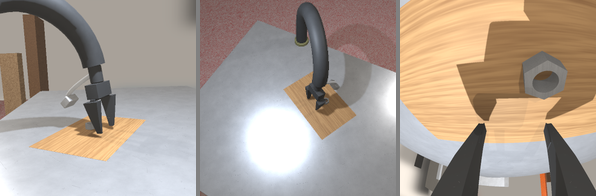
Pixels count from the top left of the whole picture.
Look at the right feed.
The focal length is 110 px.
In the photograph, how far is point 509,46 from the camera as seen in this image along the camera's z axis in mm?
79

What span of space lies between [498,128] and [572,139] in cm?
15.8

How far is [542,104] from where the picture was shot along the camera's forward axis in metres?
0.120

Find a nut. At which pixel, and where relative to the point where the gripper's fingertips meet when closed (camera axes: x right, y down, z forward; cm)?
[546,84], offset (2.1, -4.8, -4.4)

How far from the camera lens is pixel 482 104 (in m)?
0.127

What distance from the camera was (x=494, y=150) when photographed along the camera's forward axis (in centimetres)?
23.7

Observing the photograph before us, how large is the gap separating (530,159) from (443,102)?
0.919ft

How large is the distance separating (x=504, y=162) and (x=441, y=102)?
282mm

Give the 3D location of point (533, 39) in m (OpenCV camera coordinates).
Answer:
(0.025, -0.043, 0.073)

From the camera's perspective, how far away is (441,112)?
14.9 centimetres

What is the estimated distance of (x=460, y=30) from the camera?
0.073 meters

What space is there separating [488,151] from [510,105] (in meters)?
0.169

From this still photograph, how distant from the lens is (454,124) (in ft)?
0.546

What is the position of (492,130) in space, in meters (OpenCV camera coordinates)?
(-0.009, 0.050, 0.170)

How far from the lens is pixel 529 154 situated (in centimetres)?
25.1
